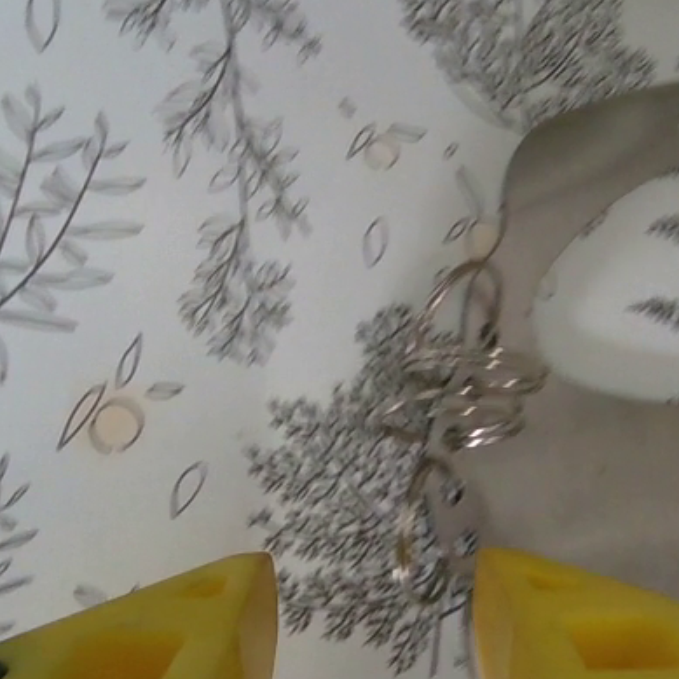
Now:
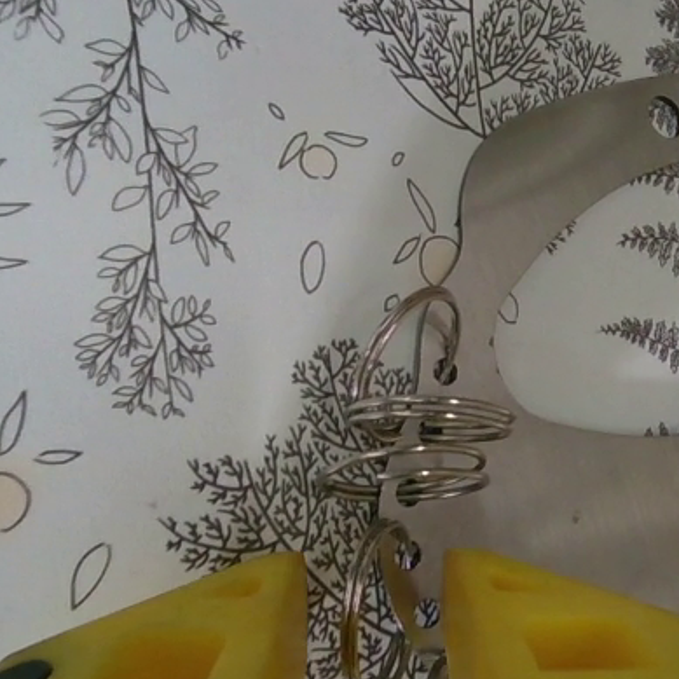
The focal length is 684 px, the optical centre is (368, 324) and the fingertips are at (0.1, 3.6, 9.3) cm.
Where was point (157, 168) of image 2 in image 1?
[247, 155]
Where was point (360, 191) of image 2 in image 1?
[417, 178]
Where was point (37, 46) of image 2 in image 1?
[153, 52]
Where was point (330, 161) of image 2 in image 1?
[392, 151]
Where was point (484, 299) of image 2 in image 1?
[524, 275]
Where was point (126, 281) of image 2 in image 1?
[220, 249]
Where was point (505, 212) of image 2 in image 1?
[544, 199]
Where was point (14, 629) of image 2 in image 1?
[127, 529]
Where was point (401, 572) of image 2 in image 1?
[446, 506]
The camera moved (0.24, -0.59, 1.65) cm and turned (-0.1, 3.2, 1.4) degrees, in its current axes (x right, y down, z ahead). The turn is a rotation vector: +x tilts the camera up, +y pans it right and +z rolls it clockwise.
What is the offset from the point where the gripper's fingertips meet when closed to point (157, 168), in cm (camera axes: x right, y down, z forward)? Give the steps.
Match in image 1: (247, 155)
Lens distortion: small
Without the rotation = (247, 155) rotated by (0.1, -3.2, -1.4) degrees = (203, 155)
Parallax in x = 203 - 157 = 46 px
Pixels from centre = 203 - 368 = -165 px
Depth = (focal length × move right - pixels from centre × move ahead) / parallax = (684 × 0.24 - (-165) × 1.65) / 46 = (164.16 - (-272.25)) / 46 = 436.41 / 46 = 9.5 cm
Right of the camera = (x - centre x) × depth / focal length = (157 - 368) × 9.5 / 684 = -2.9 cm
Down from the camera = (y - centre y) × depth / focal length = (168 - 324) × 9.5 / 684 = -2.2 cm
From the fingertips = (right, down, depth) - fingertips = (-2.9, -2.2, 9.5) - (0.1, 3.6, 9.3) = (-3.0, -5.8, 0.2) cm
Between the fingers? no
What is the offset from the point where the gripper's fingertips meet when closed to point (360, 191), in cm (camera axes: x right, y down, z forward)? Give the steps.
Match in image 1: (417, 178)
Lens distortion: small
Without the rotation = (417, 178) rotated by (0.1, -3.2, -1.4) degrees = (375, 176)
Parallax in x = 375 - 360 = 15 px
Pixels from centre = 375 - 368 = 7 px
Depth = (focal length × move right - pixels from centre × move ahead) / parallax = (684 × 0.24 - 7 × 1.65) / 15 = (164.16 - 11.55) / 15 = 152.61 / 15 = 10.2 cm
Right of the camera = (x - centre x) × depth / focal length = (360 - 368) × 10.2 / 684 = -0.1 cm
Down from the camera = (y - centre y) × depth / focal length = (191 - 324) × 10.2 / 684 = -2.0 cm
From the fingertips = (right, down, depth) - fingertips = (-0.1, -2.0, 10.2) - (0.1, 3.6, 9.3) = (-0.2, -5.6, 0.9) cm
Between the fingers? no
